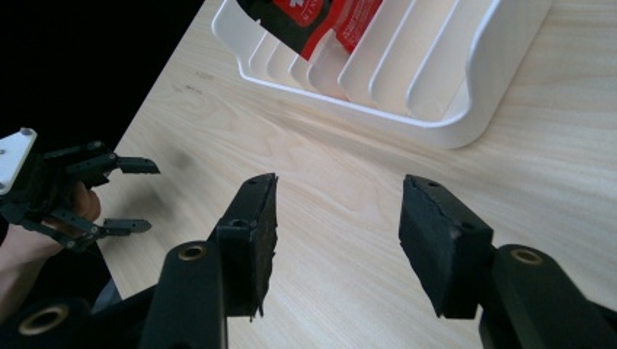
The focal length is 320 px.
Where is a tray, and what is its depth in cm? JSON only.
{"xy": [467, 109], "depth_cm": 16.5}
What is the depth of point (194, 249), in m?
0.070
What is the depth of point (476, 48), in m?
0.135
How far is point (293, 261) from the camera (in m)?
0.256
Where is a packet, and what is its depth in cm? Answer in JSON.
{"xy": [328, 22], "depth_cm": 19.1}
